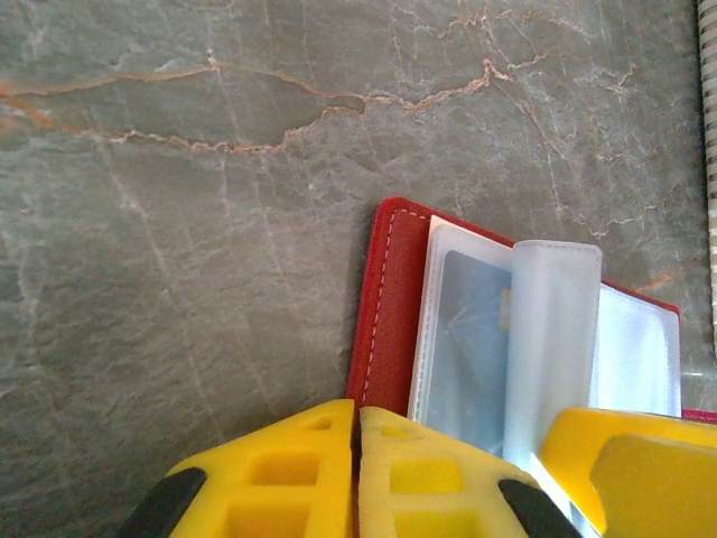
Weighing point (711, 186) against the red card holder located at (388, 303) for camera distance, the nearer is the red card holder located at (388, 303).
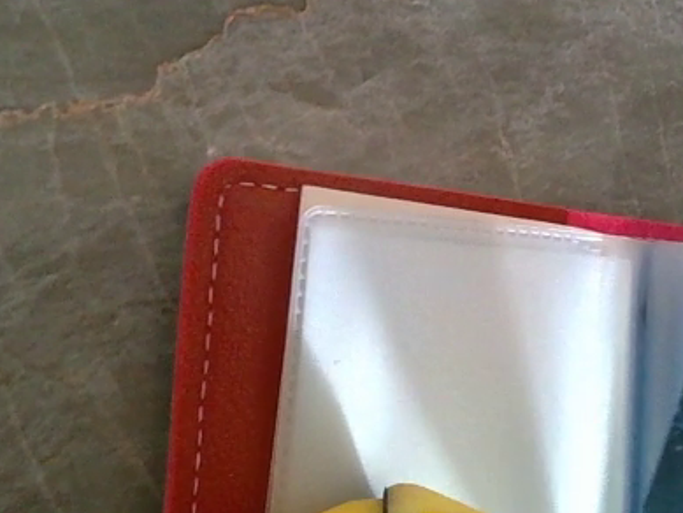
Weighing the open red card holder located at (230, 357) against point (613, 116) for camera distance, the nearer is the open red card holder located at (230, 357).
